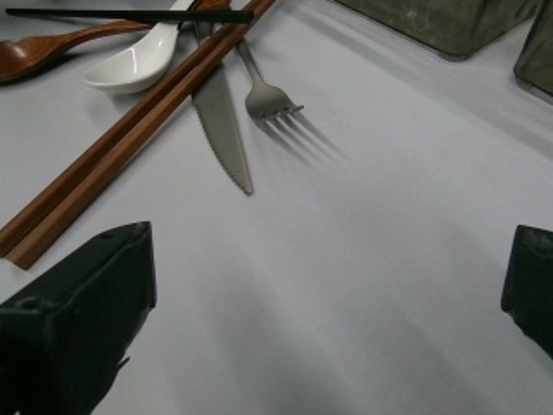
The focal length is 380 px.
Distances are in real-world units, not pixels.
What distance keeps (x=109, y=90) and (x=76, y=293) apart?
6.82 inches

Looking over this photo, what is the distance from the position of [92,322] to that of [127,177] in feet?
0.444

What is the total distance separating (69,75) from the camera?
25.0 centimetres

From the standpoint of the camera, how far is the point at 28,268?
16.2 cm

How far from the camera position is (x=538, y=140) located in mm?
162

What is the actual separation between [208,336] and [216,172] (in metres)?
0.077

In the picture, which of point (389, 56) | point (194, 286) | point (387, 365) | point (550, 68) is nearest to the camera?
point (387, 365)

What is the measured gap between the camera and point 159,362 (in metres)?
0.130

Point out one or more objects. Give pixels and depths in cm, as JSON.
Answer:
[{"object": "white ceramic spoon", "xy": [137, 61], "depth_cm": 22.4}, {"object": "knife", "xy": [222, 125], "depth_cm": 19.4}, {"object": "brown wooden spoon", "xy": [2, 57], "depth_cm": 24.8}, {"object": "fork", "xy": [270, 97], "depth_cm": 20.1}]

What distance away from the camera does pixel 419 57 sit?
207 mm

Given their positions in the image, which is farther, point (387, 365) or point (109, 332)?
point (387, 365)

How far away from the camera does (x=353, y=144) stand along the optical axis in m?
0.176

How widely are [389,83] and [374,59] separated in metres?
0.023

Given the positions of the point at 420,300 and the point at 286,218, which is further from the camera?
the point at 286,218

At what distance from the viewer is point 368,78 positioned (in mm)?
203

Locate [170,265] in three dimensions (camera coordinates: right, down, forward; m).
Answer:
(-0.042, 0.023, 0.152)

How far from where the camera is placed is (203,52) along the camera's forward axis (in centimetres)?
22.3

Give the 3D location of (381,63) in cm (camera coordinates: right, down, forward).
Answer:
(5.9, -8.2, 21.0)
